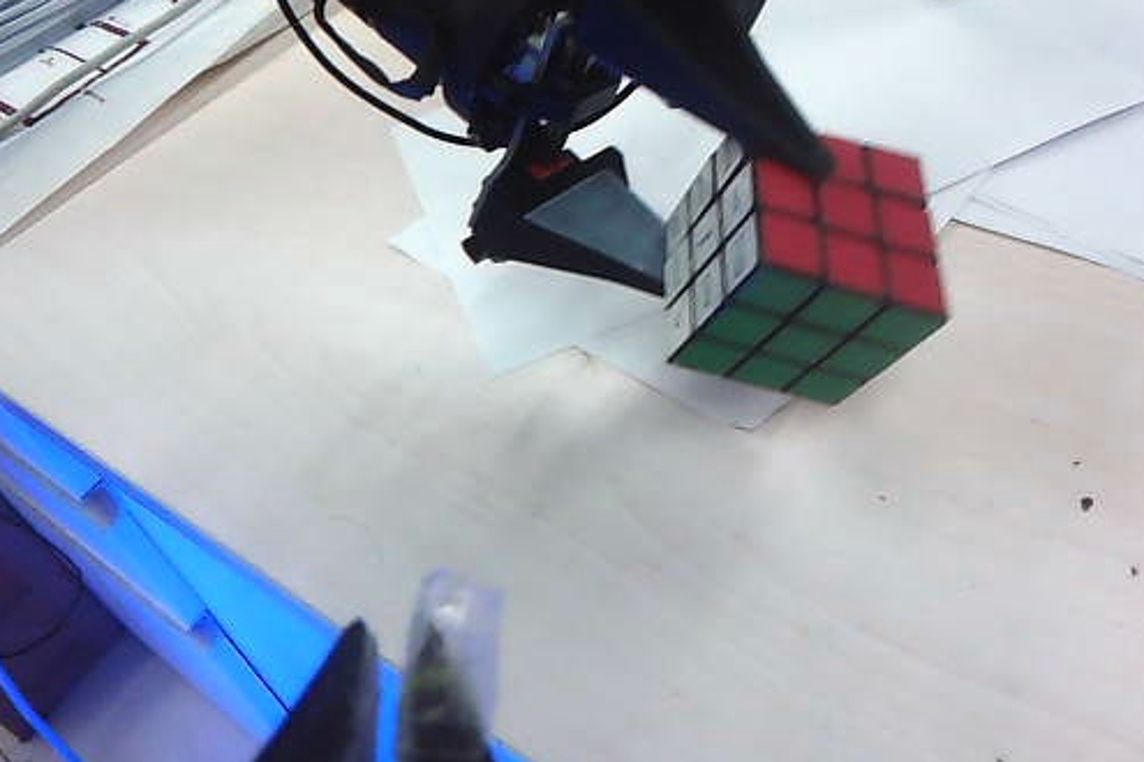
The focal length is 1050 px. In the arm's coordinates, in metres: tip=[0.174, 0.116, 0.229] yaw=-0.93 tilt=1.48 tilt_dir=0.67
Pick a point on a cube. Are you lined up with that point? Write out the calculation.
Cube: at (803, 282)
Going straight down, the gripper lands: below the image
Gap right in the image: about 0.063 m
Gap up in the image: about 0.169 m
Image right, in the arm's axes = (cos(yaw), sin(yaw)) = (cos(-0.93), sin(-0.93)) = (0.598, -0.802)
Image up, in the arm's axes = (-sin(yaw), cos(yaw)) = (0.802, 0.598)
Move = gap right * image right + gap up * image up = 0.063 * (0.598, -0.802) + 0.169 * (0.802, 0.598) = (0.173, 0.051) m
New position = tip + move = (0.174, 0.116) + (0.173, 0.051) = (0.347, 0.167) m
Distance to move = sqrt(0.173^2 + 0.051^2) = 0.180 m
Lined up (within 0.02 m)? 0.180 >= 0.02, so no
